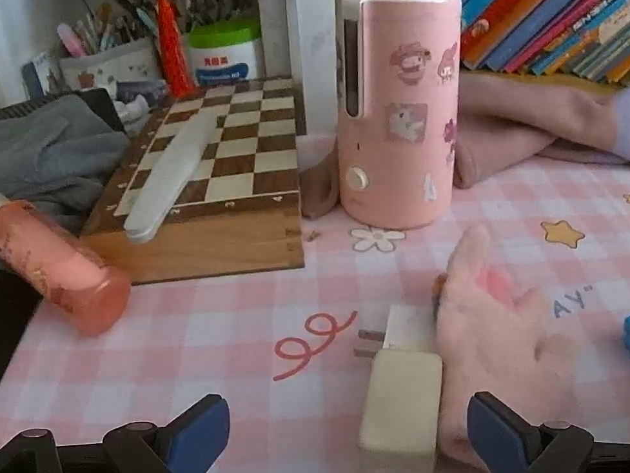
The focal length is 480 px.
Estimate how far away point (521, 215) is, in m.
0.353
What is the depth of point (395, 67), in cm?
26.4
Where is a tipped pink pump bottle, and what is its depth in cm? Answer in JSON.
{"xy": [53, 266], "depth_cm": 24.7}
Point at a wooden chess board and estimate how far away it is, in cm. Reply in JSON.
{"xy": [214, 162], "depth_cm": 33.1}
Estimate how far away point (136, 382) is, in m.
0.242
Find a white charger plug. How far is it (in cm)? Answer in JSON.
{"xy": [401, 414], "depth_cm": 18.1}
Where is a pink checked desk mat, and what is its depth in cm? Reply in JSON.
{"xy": [233, 304], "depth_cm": 28.5}
